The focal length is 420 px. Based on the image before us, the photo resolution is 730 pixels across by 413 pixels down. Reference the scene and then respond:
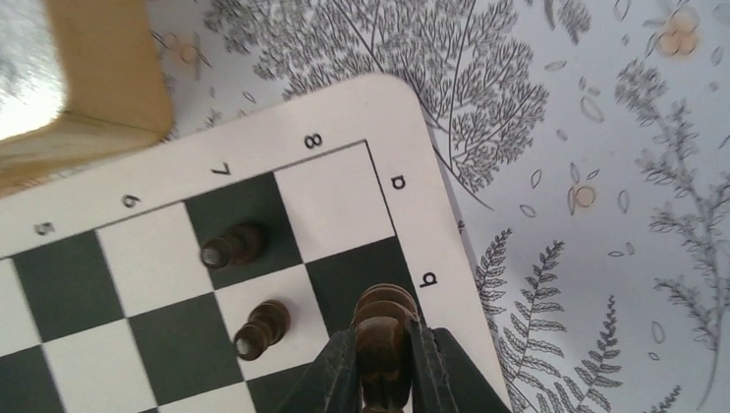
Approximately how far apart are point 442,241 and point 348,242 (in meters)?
0.035

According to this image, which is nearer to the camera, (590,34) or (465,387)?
(465,387)

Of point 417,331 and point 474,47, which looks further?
point 474,47

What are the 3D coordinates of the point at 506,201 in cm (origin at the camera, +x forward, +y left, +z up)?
(15.5, -5.3, 0.2)

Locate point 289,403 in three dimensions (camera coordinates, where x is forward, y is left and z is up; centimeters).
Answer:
(6.3, 1.1, -2.9)

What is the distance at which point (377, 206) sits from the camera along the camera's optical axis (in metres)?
0.158

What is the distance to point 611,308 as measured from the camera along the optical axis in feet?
0.503

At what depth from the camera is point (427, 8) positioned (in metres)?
0.153

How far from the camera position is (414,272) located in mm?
158

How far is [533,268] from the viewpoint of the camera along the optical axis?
0.155m

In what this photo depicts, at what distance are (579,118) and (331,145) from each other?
92mm

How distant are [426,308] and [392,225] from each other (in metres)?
0.034

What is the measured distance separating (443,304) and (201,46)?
0.437 ft

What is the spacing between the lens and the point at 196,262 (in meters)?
0.165

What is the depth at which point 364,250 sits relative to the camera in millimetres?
159

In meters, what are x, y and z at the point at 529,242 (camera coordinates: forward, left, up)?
(0.155, -0.061, -0.013)

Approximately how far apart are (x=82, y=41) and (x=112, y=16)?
0.075ft

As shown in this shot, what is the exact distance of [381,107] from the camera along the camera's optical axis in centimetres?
15.5

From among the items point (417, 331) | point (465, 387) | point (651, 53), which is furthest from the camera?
point (651, 53)

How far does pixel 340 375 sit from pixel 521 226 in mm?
106

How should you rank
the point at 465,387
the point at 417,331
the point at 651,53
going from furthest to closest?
1. the point at 651,53
2. the point at 417,331
3. the point at 465,387

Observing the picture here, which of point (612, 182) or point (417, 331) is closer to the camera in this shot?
point (417, 331)

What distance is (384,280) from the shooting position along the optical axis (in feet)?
0.522
